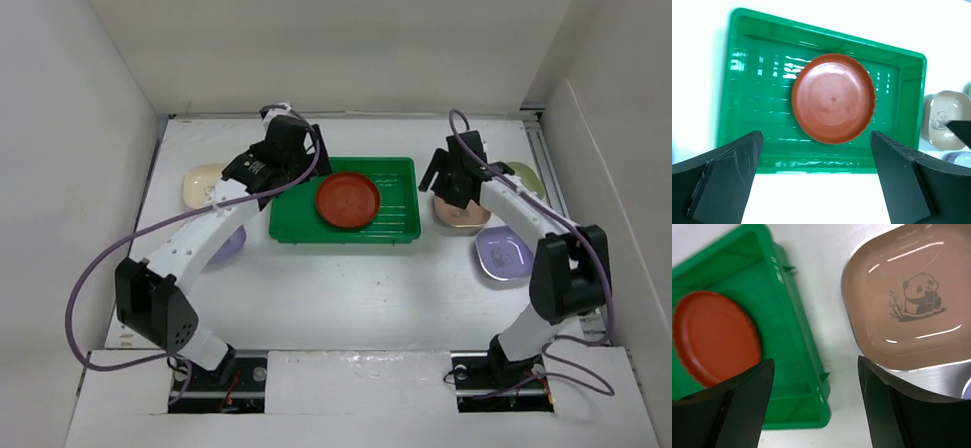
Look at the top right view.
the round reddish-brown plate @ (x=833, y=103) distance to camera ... 371 mm
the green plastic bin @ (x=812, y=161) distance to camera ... 345 mm
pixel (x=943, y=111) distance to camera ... 472 mm
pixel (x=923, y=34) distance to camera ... 446 mm
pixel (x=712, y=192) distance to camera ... 84 mm
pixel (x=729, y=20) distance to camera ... 266 mm
